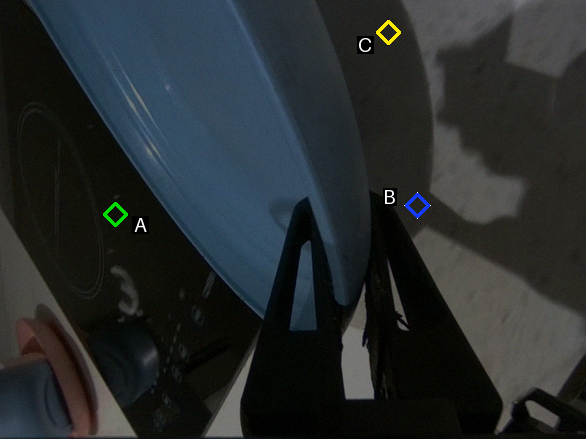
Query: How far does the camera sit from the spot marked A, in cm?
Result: about 36 cm
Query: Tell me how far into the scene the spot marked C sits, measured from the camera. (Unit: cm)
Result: about 15 cm
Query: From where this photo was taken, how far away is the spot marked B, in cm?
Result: about 16 cm
